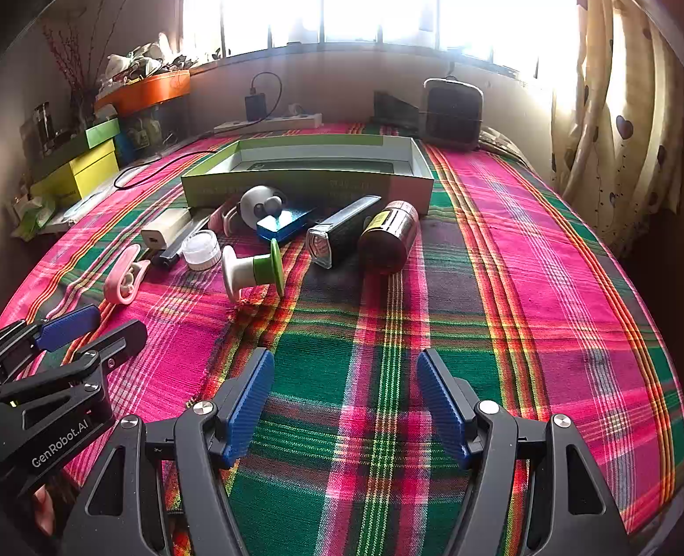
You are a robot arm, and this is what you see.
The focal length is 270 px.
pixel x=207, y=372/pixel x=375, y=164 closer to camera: pixel x=207, y=372
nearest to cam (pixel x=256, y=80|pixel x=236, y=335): pixel x=236, y=335
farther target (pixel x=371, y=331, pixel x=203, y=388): pixel x=371, y=331
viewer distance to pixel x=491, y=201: 0.263 meters
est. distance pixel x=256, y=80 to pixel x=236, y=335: 0.698 meters
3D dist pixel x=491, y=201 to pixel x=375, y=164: 0.147 meters
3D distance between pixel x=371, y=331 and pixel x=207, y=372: 0.086 meters
